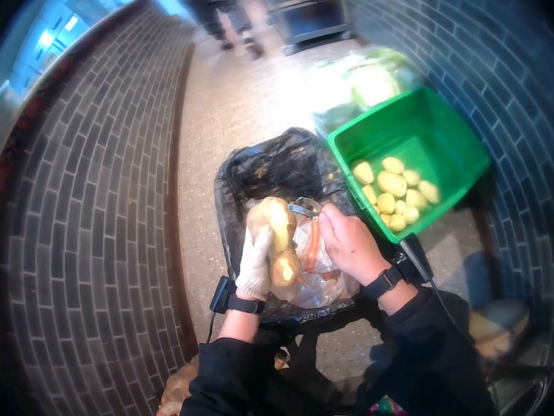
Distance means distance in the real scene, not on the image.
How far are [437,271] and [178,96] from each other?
199.6cm

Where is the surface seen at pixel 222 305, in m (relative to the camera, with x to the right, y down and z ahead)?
(-0.096, 0.169, 0.335)

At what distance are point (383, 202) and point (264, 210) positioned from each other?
0.550 m

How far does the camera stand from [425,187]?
0.673m

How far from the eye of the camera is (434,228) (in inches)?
27.33

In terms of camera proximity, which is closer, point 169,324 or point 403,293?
point 403,293

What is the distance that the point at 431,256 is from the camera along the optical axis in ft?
2.206

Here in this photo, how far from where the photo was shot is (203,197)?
107.0cm

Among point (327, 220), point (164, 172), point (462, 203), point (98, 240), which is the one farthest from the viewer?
point (164, 172)

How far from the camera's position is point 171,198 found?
1093 mm

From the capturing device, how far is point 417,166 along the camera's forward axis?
702mm

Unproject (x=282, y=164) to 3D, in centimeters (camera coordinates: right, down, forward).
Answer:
(1.8, -13.8, 67.3)

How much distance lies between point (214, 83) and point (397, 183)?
4.760 ft

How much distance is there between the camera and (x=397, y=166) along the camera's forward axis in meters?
0.727

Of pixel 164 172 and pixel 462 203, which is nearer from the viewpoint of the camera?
pixel 462 203

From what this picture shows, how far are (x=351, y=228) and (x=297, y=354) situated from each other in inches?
28.31

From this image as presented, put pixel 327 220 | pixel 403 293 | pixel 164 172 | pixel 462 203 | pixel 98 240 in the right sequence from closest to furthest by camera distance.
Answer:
pixel 403 293 < pixel 327 220 < pixel 98 240 < pixel 462 203 < pixel 164 172

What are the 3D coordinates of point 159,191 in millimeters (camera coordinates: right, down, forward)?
(-626, -89, 1010)

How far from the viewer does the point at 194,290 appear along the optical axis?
37.61 inches

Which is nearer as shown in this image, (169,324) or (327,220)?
(327,220)

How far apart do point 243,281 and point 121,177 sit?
841mm

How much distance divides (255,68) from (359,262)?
1552 mm

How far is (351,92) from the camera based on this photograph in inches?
27.03
